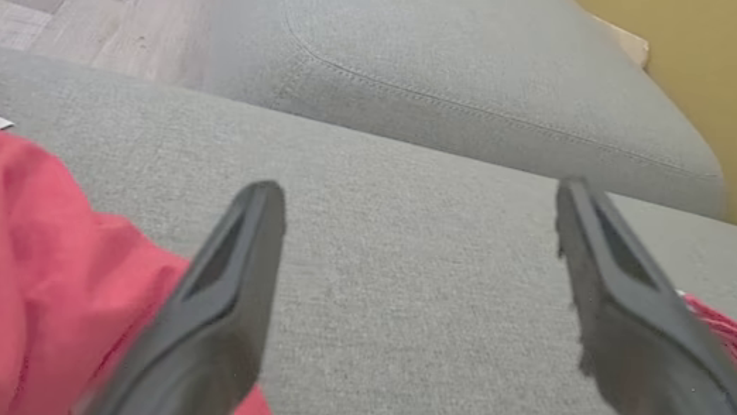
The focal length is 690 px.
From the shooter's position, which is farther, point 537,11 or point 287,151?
point 537,11

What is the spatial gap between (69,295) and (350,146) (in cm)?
24.8

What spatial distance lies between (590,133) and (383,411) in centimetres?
50.5

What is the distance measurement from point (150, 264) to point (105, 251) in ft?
0.04

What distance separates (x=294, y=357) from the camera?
10.11 inches

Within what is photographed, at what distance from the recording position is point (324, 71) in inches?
23.78

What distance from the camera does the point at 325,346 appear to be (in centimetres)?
26.6

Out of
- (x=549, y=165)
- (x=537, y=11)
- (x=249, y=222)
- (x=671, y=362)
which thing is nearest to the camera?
(x=671, y=362)

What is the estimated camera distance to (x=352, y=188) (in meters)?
0.37

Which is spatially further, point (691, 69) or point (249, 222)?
point (691, 69)

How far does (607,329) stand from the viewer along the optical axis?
0.08 metres

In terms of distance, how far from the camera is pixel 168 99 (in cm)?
39.6

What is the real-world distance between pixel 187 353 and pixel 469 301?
0.817ft

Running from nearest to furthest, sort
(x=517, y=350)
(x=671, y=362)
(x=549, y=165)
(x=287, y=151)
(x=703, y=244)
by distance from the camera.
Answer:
(x=671, y=362) → (x=517, y=350) → (x=287, y=151) → (x=703, y=244) → (x=549, y=165)

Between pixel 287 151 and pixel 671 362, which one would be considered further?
pixel 287 151

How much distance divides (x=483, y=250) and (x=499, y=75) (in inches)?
14.17

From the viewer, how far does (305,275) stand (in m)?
0.29

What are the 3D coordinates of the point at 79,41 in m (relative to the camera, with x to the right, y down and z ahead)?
(-0.462, -0.267, 1.115)

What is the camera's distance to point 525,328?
1.031ft

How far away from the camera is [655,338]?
7.5cm

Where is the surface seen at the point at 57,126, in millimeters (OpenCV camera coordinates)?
(-144, -38, 327)

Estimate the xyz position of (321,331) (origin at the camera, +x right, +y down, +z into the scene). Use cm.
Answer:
(-1.8, 4.7, 27.1)

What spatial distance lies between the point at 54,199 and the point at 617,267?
19.2 centimetres
